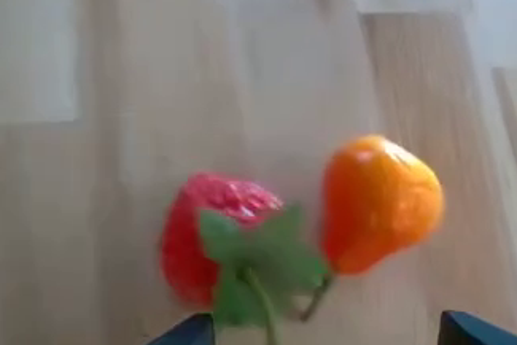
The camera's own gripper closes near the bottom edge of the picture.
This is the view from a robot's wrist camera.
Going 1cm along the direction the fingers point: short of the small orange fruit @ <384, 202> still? yes
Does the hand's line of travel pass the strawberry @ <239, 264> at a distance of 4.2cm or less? yes
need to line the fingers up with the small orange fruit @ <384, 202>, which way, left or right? right
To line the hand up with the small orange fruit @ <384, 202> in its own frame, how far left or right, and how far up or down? 1.3cm to the right, 2.1cm up
